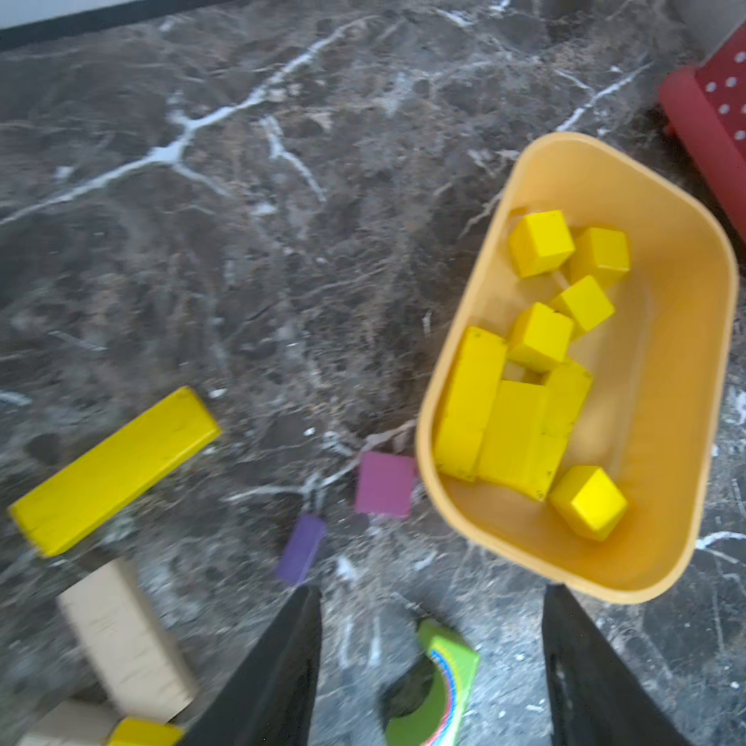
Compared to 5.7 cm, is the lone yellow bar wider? No.
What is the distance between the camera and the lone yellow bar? Looks like 21.1 cm.
